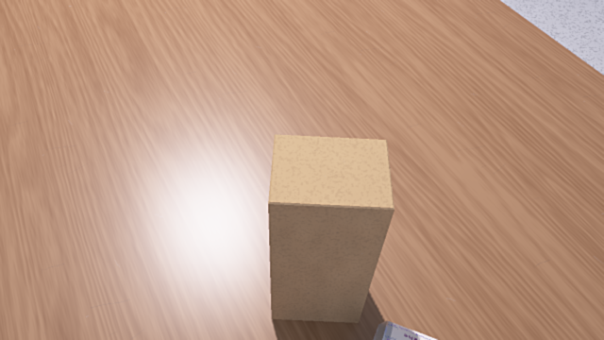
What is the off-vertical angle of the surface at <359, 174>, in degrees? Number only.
90

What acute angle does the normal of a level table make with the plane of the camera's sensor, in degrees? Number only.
51

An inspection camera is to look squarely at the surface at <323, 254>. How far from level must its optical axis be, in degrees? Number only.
0

